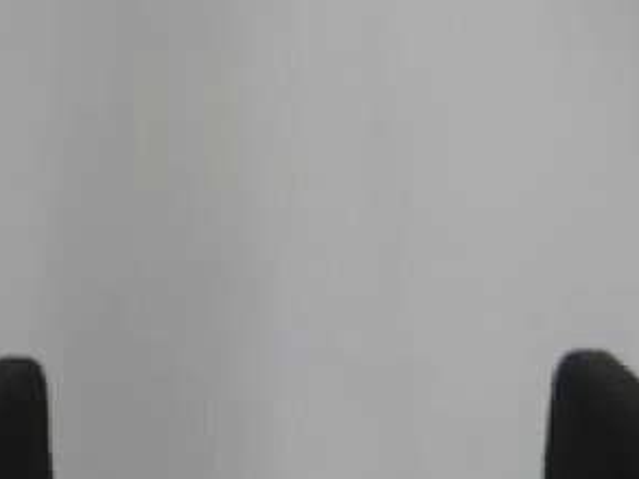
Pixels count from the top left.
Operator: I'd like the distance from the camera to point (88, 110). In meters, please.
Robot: approximately 0.384m
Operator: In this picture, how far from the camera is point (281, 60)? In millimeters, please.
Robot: approximately 386mm
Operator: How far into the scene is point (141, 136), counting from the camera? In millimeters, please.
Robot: approximately 382mm
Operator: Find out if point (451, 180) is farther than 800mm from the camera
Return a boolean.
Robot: false
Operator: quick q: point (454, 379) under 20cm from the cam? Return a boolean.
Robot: false
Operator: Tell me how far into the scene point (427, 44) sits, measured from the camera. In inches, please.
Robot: approximately 15.2in
